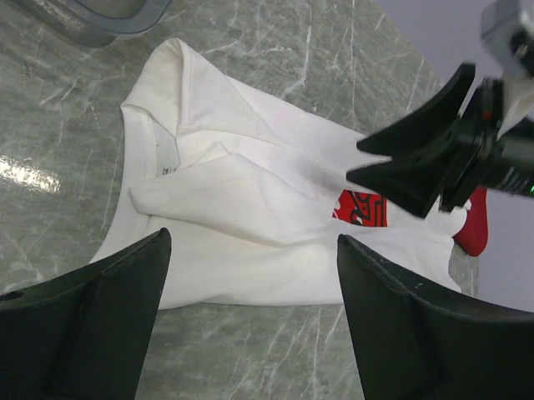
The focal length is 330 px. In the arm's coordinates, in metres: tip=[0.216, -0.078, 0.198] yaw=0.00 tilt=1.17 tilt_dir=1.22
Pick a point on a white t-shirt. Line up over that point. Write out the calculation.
White t-shirt: at (232, 168)
Where the gripper would land: (128, 246)
Error right in the picture ≈ 0.094 m
Error up in the picture ≈ 0.085 m
Picture right, in the arm's axes = (cos(yaw), sin(yaw)) = (cos(0.00), sin(0.00)) = (1.000, 0.000)
Picture up, in the arm's axes = (-sin(yaw), cos(yaw)) = (0.000, 1.000)
Move = error right * picture right + error up * picture up = 0.094 * (1.000, 0.000) + 0.085 * (0.000, 1.000) = (0.094, 0.085) m
New position = tip + move = (0.216, -0.078) + (0.094, 0.085) = (0.310, 0.007) m
Length of the move = sqrt(0.094^2 + 0.085^2) = 0.127 m
Already lined up (within 0.02 m)? 0.127 >= 0.02, so no
